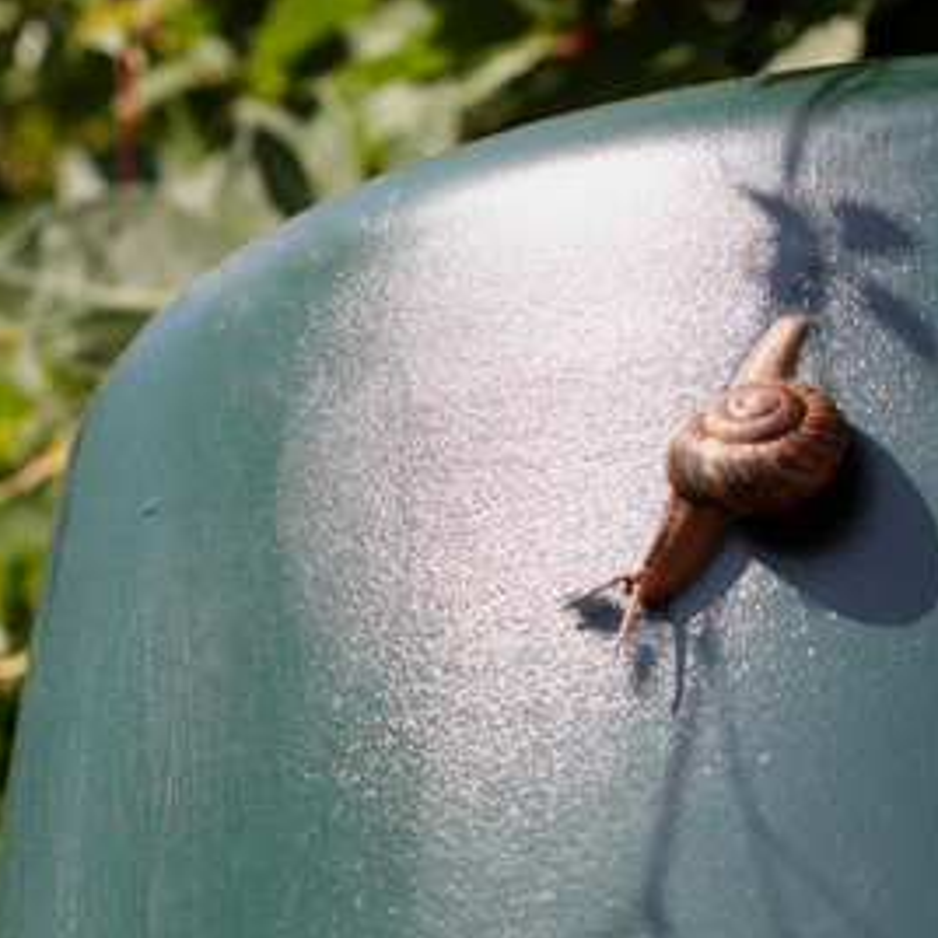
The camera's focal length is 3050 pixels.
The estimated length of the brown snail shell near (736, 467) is 0.060 meters.
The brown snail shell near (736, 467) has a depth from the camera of 0.482 meters.
